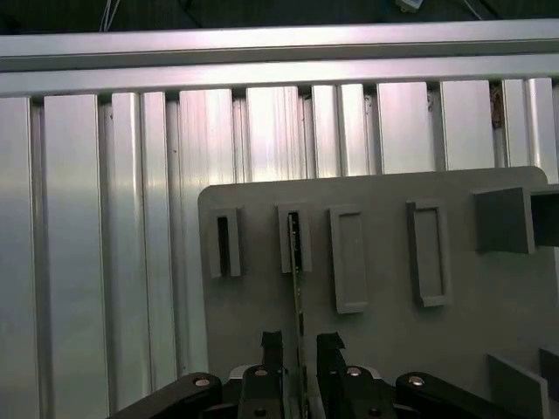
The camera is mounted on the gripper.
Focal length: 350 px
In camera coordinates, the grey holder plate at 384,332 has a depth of 19.6 cm.
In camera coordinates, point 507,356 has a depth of 19.8 cm.
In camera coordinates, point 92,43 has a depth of 20.4 cm.
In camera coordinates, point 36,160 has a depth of 20.5 cm.
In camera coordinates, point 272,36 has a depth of 20.9 cm.
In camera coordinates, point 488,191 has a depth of 20.1 cm.
